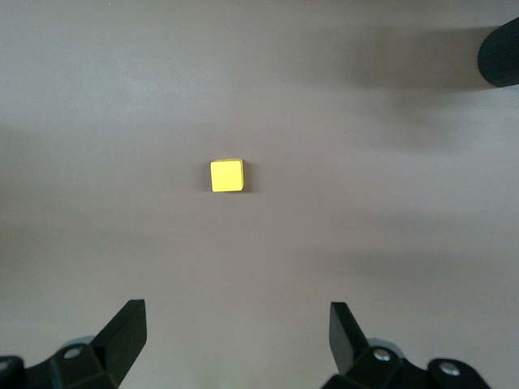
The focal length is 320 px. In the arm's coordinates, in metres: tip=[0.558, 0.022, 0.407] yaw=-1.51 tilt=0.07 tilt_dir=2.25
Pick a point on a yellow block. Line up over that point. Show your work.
Yellow block: pixel (225, 170)
Where the gripper would land: (265, 193)
Error right in the image ≈ -0.064 m
Error up in the image ≈ 0.046 m
Image right, in the arm's axes = (cos(yaw), sin(yaw)) = (cos(-1.51), sin(-1.51)) = (0.061, -0.998)
Image up, in the arm's axes = (-sin(yaw), cos(yaw)) = (0.998, 0.061)
Move = error right × image right + error up × image up = -0.064 × (0.061, -0.998) + 0.046 × (0.998, 0.061) = (0.042, 0.067) m
Target = tip + move = (0.558, 0.022) + (0.042, 0.067) = (0.600, 0.089) m
Length of the move = √(0.042² + 0.067²) = 0.079 m
Already lined up (within 0.02 m)? 0.079 ≥ 0.02, so no
